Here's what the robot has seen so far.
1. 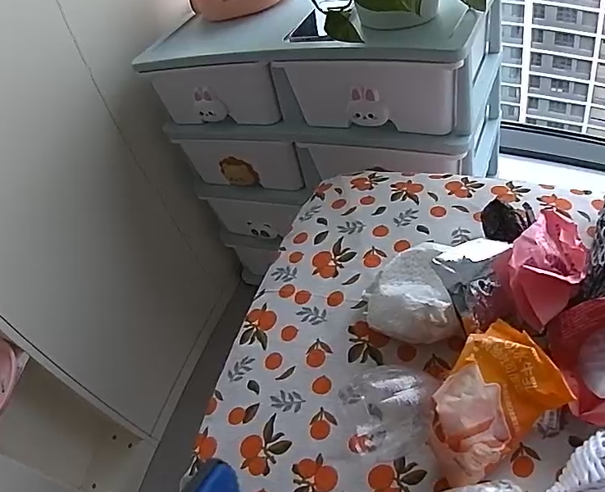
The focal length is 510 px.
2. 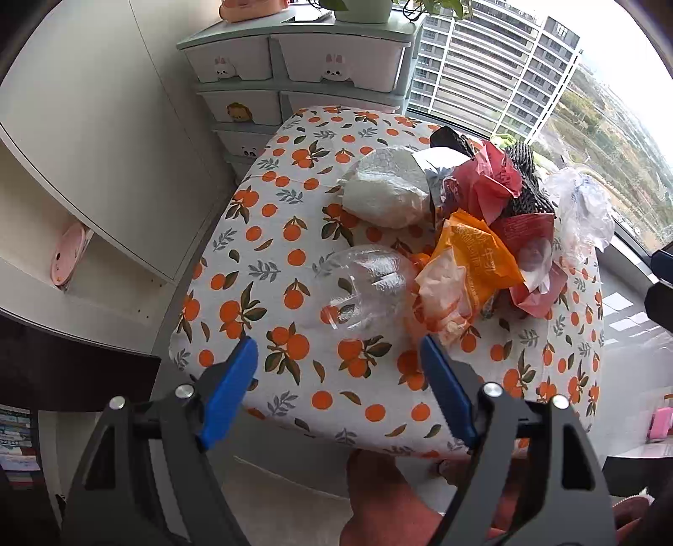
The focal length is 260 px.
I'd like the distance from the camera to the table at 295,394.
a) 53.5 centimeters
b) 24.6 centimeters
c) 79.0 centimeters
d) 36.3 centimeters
b
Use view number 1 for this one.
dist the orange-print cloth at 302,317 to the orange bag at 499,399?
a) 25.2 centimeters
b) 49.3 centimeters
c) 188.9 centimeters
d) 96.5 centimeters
a
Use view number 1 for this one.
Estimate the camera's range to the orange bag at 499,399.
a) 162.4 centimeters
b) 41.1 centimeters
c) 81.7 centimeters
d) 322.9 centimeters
b
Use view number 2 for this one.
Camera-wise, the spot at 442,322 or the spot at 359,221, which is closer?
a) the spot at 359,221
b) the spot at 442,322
b
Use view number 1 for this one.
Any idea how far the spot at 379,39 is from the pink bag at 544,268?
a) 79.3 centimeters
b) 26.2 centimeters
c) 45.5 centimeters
c
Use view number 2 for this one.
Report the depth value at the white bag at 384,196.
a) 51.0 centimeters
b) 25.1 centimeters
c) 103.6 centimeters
b
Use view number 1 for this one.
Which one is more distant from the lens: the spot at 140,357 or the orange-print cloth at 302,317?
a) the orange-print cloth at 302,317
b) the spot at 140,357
b
